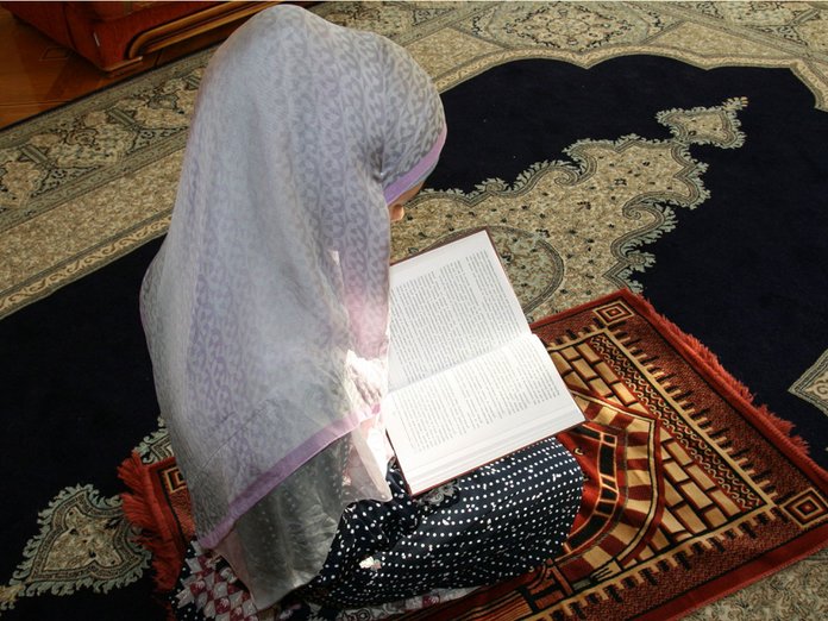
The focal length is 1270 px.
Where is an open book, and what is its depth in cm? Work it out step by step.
Location: (464, 367)
Opposite edges: (450, 243), (476, 466)
Size in pixels = sqrt((476 - 450)^2 + (466 - 243)^2) = 225 px
Real size: about 29.4 cm
Depth = focal length * real size / size in pixels = 1270 * 29.4 / 225 = 165.9 cm
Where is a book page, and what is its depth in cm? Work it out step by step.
Location: (478, 413)
Opposite edges: (395, 449), (559, 377)
Size in pixels = sqrt((559 - 395)^2 + (449 - 377)^2) = 179 px
Real size: about 22.8 cm
Depth = focal length * real size / size in pixels = 1270 * 22.8 / 179 = 161.8 cm
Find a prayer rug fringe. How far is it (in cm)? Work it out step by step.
Location: (715, 375)
Opposite edges: (608, 294), (827, 472)
Size in pixels = sqrt((827 - 608)^2 + (472 - 294)^2) = 282 px
Real size: about 46.6 cm
Depth = focal length * real size / size in pixels = 1270 * 46.6 / 282 = 209.9 cm
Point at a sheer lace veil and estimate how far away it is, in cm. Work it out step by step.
Location: (283, 287)
Opposite edges: (255, 596), (312, 16)
Size in pixels = sqrt((312 - 255)^2 + (596 - 16)^2) = 583 px
Real size: about 65.8 cm
Depth = focal length * real size / size in pixels = 1270 * 65.8 / 583 = 143.3 cm
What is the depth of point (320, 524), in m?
1.515
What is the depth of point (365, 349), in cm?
153.4
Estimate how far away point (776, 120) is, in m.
2.824
